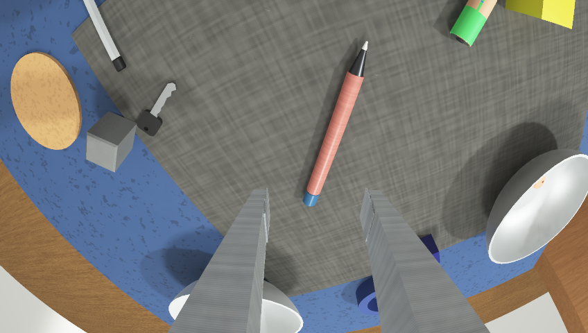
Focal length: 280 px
Q1. What is the Euclidean distance between the key seen at (152, 115) and the pencil seen at (105, 35) in cm? Roughly is fine. Number only.
A1. 7

Q2. the depth at the key seen at (152, 115) in cm? Roughly is fine. Number only.
A2. 19

Q3. Which is the more distant of the battery seen at (471, 20) and the block seen at (110, 141)?
A3. block

Q4. Now find how far the bowl seen at (537, 205) is from the marker seen at (336, 127). [cm] Roughly is fine. Number only.
A4. 32

Q5. How far from the camera would you say the coaster seen at (46, 100) is in cm? Roughly is fine. Number only.
A5. 18

Q6. The point at (87, 267) and the point at (143, 11): which of them is farther from the lens?
A6. point at (87, 267)

Q7. What depth would a depth sensor at the camera report for the pencil seen at (105, 35) in cm? Roughly is fine. Number only.
A7. 15

